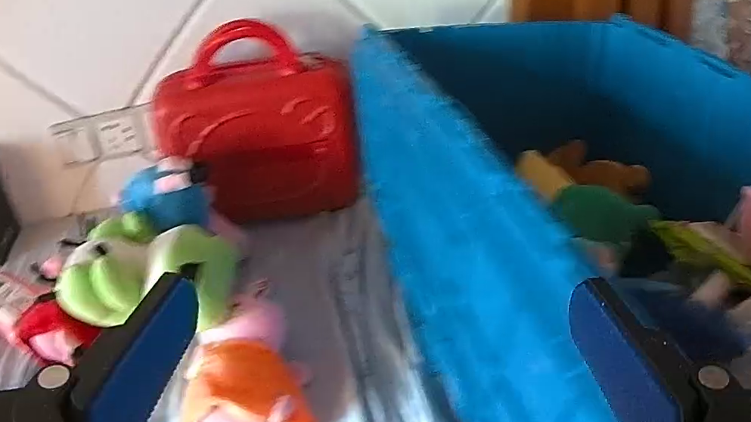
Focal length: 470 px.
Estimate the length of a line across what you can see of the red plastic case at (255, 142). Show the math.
Real size: about 29.1 cm
Edge pixels: (242, 19), (264, 219)
Apparent size = sqrt((264 - 242)^2 + (219 - 19)^2) = 201 px
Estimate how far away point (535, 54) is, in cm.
61.3
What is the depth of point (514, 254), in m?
0.21
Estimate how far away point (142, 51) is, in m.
0.67
